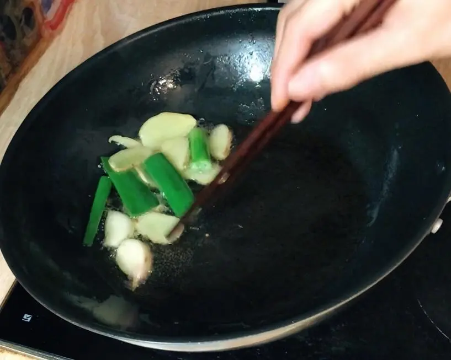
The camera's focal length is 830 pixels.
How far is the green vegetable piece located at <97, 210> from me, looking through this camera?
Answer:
about 19 in
